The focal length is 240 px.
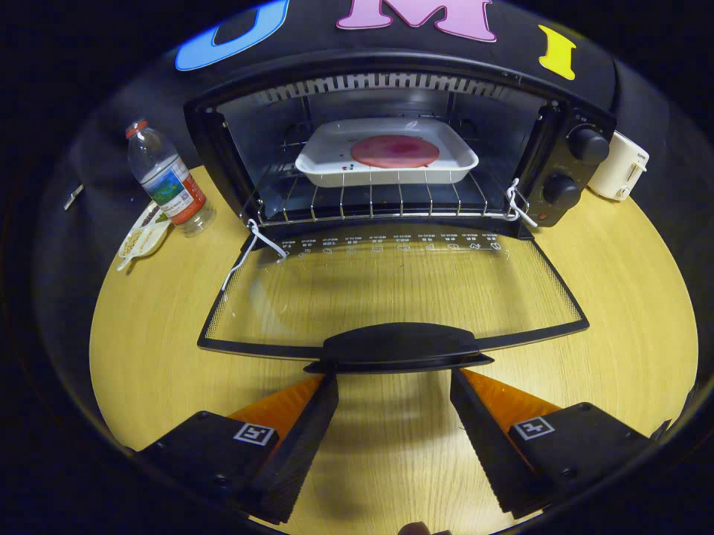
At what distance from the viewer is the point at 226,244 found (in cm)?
26.9

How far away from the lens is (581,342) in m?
0.15

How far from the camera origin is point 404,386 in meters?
0.16

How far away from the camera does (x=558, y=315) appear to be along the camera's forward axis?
16.7cm

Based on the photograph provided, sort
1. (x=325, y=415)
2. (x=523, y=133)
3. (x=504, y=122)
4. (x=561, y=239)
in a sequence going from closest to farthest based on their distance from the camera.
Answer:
(x=325, y=415)
(x=523, y=133)
(x=504, y=122)
(x=561, y=239)

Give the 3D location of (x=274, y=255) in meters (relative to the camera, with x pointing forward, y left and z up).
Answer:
(0.243, 0.086, 0.014)

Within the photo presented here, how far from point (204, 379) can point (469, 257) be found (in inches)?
11.54

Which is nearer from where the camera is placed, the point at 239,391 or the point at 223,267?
the point at 239,391

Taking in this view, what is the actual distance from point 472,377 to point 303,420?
0.10 meters

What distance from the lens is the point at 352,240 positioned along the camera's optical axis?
24.1 centimetres

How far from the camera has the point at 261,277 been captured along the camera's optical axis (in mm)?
229

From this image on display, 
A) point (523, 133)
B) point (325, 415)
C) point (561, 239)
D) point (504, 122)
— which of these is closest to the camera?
point (325, 415)

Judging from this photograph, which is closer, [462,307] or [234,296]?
[462,307]

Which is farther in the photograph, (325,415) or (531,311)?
(531,311)

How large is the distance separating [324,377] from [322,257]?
13.2cm

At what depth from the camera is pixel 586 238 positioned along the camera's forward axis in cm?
21.3

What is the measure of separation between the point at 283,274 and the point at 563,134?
0.936ft

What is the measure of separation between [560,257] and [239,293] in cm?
34.5

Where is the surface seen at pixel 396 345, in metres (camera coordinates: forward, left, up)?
(0.137, -0.022, -0.054)

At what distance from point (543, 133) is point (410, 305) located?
0.20 meters

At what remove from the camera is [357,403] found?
0.15 meters

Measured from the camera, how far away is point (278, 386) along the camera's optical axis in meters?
0.17

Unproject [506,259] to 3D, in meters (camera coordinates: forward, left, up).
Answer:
(0.209, -0.147, 0.010)
